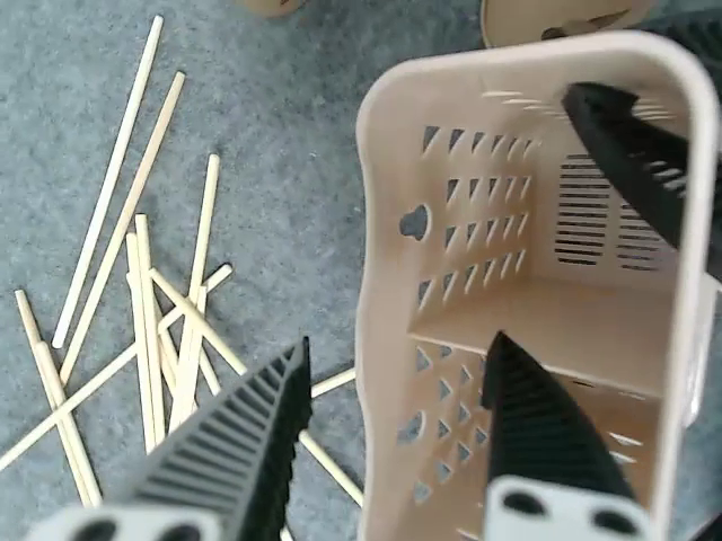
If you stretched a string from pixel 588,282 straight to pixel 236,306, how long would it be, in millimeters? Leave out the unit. 197
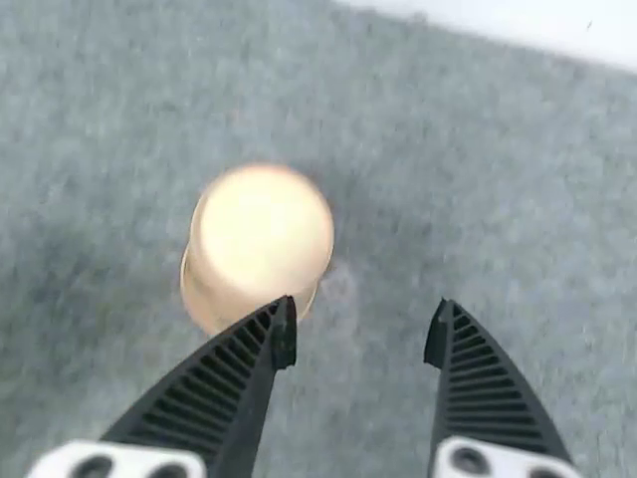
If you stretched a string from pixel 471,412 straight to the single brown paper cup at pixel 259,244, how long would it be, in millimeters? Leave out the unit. 107
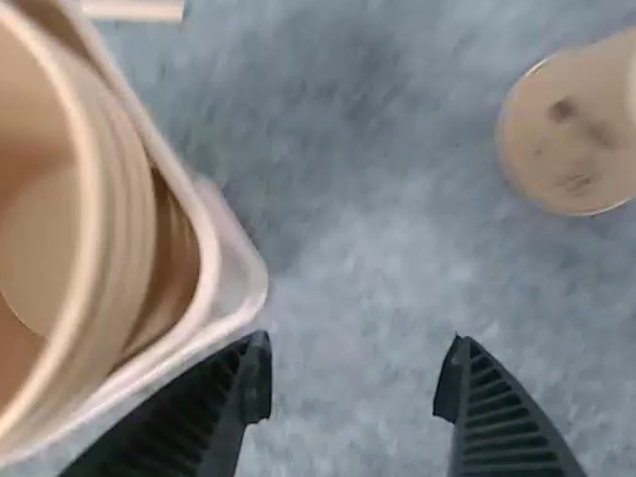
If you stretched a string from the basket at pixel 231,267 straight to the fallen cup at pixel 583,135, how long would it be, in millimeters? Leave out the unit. 151
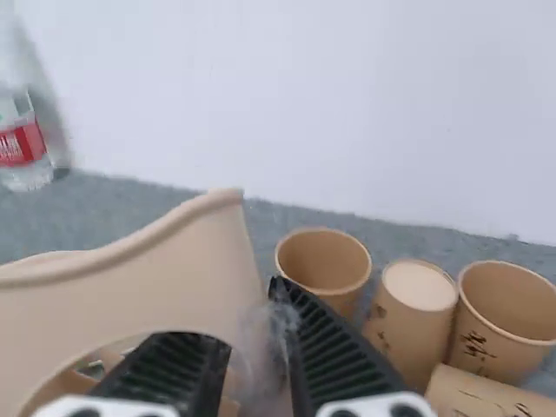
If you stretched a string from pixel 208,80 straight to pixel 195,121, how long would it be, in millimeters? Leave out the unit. 57
